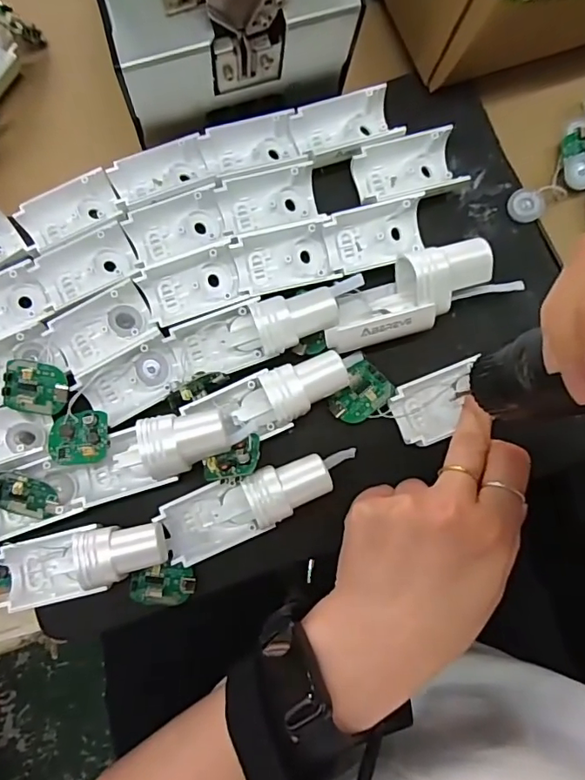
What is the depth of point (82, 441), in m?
0.269
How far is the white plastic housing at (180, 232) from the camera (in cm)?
29.2
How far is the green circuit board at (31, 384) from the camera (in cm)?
27.5
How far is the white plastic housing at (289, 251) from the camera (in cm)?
28.8
